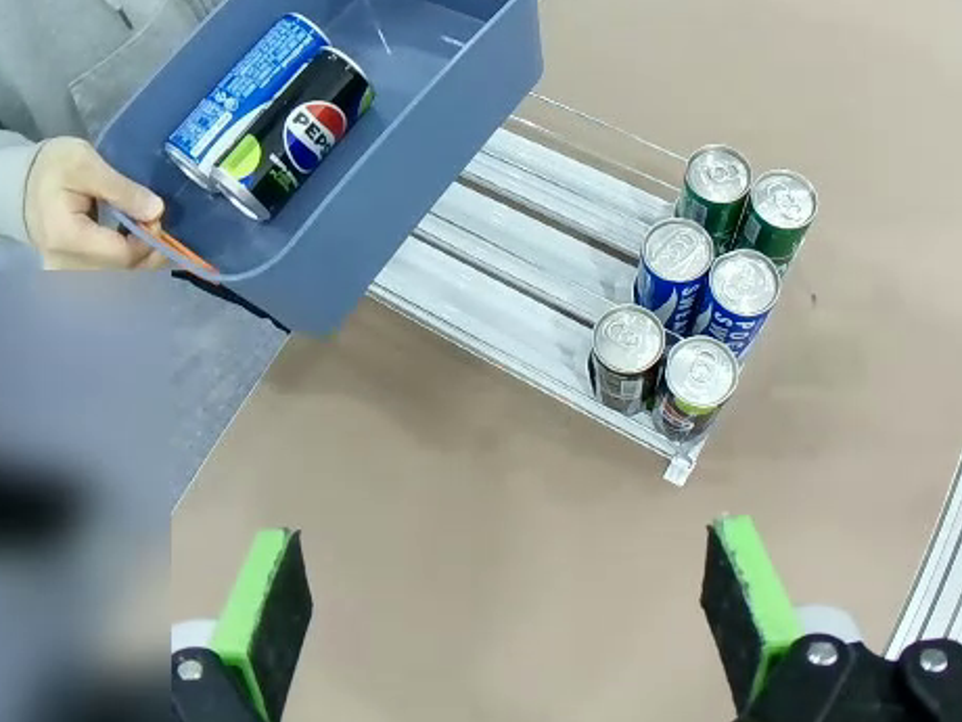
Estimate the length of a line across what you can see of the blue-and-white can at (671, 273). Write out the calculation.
Real size: about 5.0 cm
Opposite edges: (640, 265), (706, 283)
Apparent size = sqrt((706 - 640)^2 + (283 - 265)^2) = 68 px
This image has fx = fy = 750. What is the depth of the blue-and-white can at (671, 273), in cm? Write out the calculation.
Depth = focal length * real size / apparent size = 750 * 5.0 / 68 = 55.1 cm
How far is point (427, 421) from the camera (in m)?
0.640
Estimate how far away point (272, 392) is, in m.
0.664
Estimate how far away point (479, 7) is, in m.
0.553
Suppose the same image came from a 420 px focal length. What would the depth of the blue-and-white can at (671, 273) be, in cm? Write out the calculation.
Depth = focal length * real size / apparent size = 420 * 5.0 / 68 = 30.9 cm
